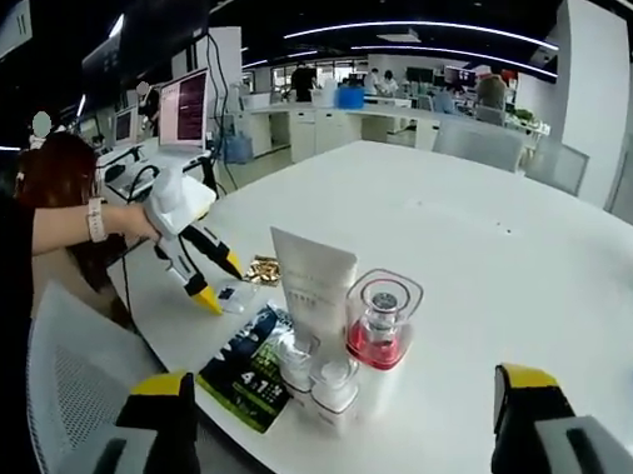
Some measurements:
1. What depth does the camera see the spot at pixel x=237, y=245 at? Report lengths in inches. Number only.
19.6
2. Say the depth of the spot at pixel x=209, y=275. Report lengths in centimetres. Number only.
42.4
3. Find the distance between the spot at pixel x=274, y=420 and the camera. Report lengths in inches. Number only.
8.5
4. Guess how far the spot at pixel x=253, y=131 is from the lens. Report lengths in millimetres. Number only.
3548
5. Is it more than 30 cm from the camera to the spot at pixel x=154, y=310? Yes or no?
Yes
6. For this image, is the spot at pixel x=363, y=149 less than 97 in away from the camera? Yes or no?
Yes
